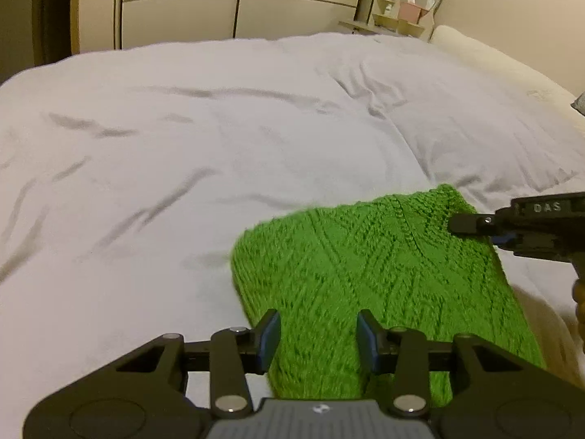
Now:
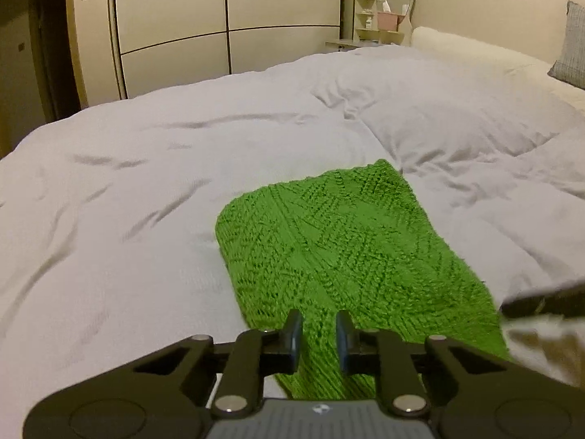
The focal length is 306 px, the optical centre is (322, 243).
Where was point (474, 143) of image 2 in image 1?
[509, 173]
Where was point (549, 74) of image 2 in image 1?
[573, 105]
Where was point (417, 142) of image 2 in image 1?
[454, 162]
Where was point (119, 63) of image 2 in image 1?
[119, 11]
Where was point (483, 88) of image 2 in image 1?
[513, 109]
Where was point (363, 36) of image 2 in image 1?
[379, 22]
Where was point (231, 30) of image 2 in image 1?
out of view
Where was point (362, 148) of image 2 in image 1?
[397, 157]
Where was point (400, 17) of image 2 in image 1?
[423, 11]
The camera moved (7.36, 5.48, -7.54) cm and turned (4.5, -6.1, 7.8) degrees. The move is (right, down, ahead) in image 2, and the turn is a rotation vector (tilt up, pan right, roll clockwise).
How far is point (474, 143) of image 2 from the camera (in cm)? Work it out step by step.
In image 1: (509, 173)
Lens distortion: too large to triangulate
Depth by eye ~ 51.0 cm
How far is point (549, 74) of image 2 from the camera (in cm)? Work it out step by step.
In image 1: (573, 105)
Lens distortion: too large to triangulate
Depth by eye ~ 73.5 cm
